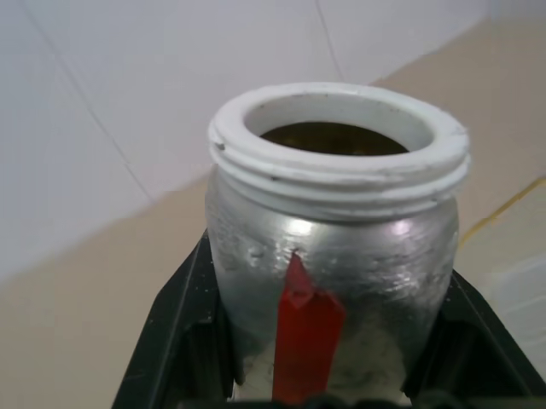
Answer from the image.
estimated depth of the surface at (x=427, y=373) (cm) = 7
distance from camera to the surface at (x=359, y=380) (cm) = 6
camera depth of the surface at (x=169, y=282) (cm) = 7
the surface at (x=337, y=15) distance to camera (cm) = 55
